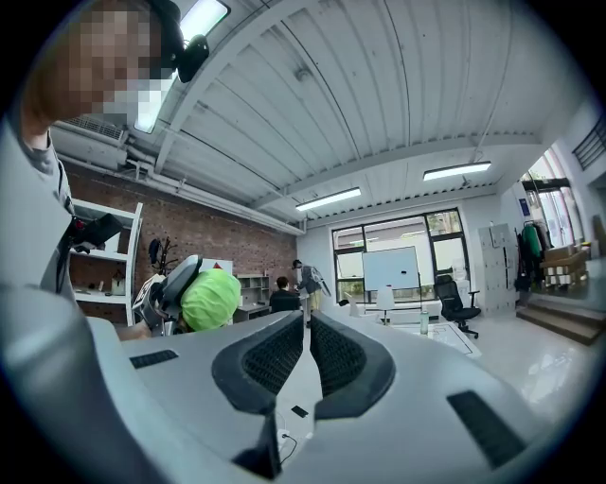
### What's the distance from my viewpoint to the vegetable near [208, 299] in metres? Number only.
0.16

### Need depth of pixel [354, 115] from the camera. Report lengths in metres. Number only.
1.19

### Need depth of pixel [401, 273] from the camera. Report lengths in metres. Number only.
2.66

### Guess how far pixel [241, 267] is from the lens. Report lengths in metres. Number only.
2.77

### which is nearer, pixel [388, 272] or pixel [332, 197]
pixel [332, 197]

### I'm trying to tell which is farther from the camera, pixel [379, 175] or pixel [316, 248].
pixel [316, 248]

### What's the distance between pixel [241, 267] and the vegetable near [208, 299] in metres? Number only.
2.88

